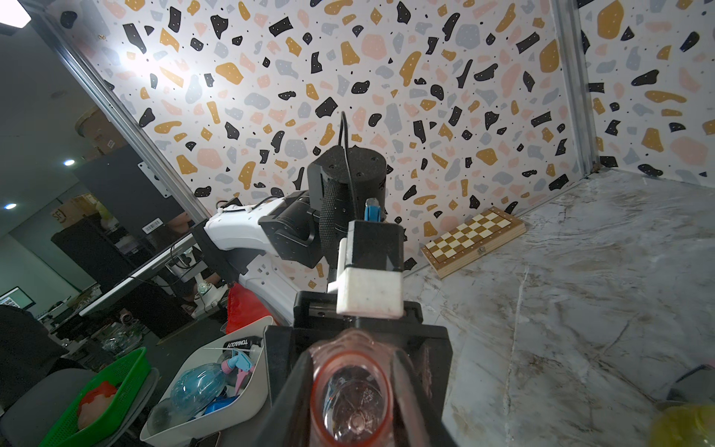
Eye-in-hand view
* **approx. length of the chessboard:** 24cm
